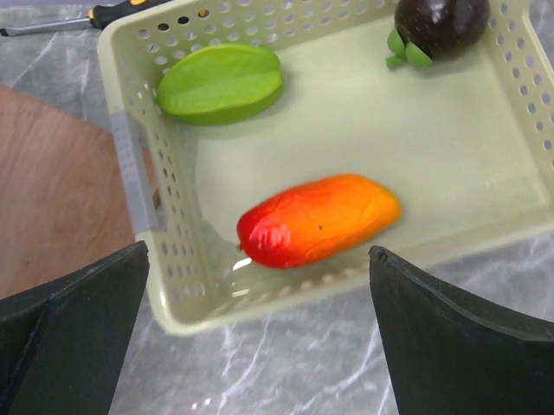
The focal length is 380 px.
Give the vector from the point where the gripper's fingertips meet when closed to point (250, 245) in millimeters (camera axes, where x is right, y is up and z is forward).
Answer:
(-9, -8, 101)

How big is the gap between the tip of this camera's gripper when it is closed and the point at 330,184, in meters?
0.12

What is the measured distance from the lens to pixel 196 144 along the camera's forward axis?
0.31 meters

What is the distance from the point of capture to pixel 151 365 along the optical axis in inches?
11.37

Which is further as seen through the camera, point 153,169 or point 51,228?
point 51,228

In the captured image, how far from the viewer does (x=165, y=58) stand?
281 millimetres

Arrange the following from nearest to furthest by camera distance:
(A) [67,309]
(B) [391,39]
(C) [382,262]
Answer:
(A) [67,309] → (C) [382,262] → (B) [391,39]

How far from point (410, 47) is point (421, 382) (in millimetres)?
246

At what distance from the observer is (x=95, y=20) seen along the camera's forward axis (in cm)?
32.3

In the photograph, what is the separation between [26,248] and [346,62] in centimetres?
30.4

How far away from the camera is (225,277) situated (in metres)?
0.29

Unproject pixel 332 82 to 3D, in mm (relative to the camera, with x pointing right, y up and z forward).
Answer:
(46, 104, 311)

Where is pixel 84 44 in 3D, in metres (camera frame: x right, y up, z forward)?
(-0.178, 0.151, 0.340)

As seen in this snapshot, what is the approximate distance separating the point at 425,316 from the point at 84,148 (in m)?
0.30

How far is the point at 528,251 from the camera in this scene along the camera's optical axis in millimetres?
283

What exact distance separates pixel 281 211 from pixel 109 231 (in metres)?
0.15

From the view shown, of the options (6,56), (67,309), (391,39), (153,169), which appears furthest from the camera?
(6,56)

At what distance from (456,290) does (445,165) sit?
0.22m

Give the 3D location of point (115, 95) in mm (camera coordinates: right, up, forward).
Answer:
(-103, 72, 237)

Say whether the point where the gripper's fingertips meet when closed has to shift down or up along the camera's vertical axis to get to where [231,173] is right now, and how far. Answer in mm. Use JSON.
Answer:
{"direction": "up", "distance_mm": 46}

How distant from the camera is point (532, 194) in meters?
0.28

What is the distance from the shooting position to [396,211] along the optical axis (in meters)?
0.26

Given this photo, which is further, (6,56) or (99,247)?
(6,56)

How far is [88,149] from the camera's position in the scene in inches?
12.21

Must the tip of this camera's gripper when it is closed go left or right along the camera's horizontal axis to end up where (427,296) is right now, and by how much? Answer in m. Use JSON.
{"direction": "right", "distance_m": 0.046}

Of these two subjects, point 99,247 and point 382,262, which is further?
point 99,247

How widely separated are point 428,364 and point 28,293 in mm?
102
